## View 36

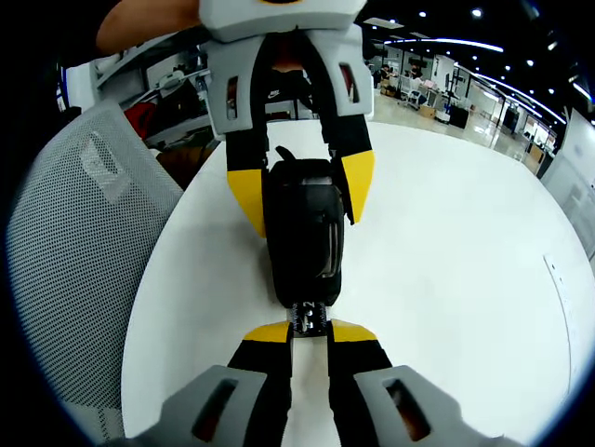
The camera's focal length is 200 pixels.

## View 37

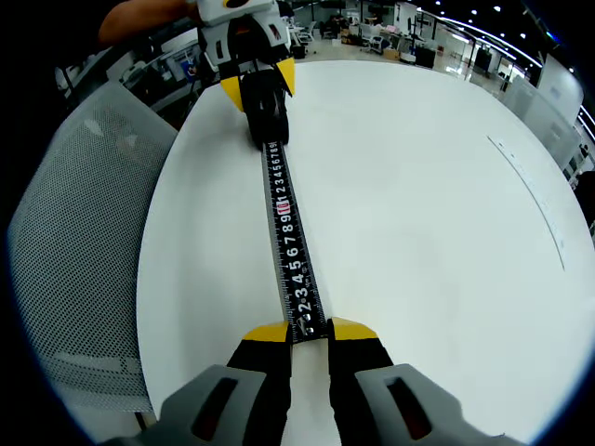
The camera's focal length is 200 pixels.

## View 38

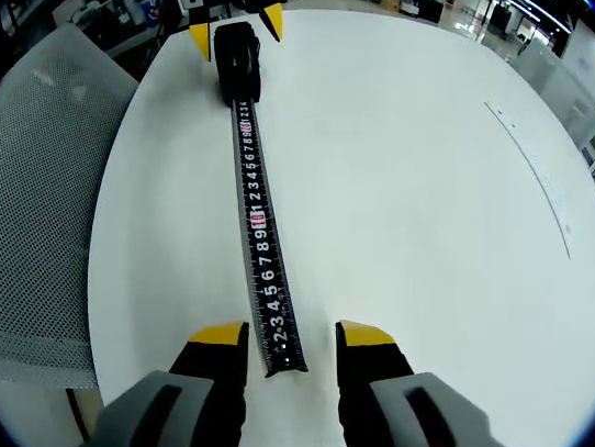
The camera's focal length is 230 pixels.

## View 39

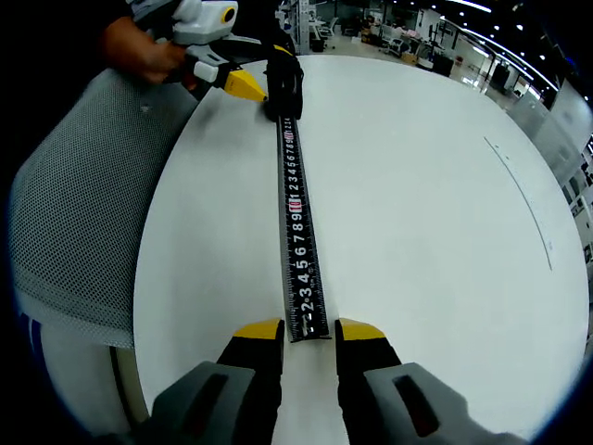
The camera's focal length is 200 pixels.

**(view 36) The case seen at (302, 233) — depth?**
10.2 centimeters

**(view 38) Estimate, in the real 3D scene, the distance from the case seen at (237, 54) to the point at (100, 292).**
26.1 centimeters

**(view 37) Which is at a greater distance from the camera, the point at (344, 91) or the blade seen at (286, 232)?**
the point at (344, 91)

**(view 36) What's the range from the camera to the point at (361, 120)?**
9.9 centimeters

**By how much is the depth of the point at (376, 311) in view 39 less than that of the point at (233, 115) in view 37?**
14.6 centimeters

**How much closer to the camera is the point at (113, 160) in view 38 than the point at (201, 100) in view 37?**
15.2 centimeters

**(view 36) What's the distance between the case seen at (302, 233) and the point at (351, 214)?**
4.3 centimeters

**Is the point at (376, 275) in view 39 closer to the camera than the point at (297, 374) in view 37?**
no

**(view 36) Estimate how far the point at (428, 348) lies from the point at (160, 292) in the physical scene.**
23.8 centimeters

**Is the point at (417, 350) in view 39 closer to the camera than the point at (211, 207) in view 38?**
yes

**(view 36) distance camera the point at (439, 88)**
280.0 centimeters

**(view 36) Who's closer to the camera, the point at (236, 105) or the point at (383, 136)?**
the point at (236, 105)

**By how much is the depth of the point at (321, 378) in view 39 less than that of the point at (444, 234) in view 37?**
4.1 centimeters

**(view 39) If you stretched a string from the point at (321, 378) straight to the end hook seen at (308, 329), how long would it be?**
4.3 centimeters

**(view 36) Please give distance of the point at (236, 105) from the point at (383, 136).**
35.9 centimeters

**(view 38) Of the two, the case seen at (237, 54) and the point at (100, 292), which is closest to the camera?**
the point at (100, 292)

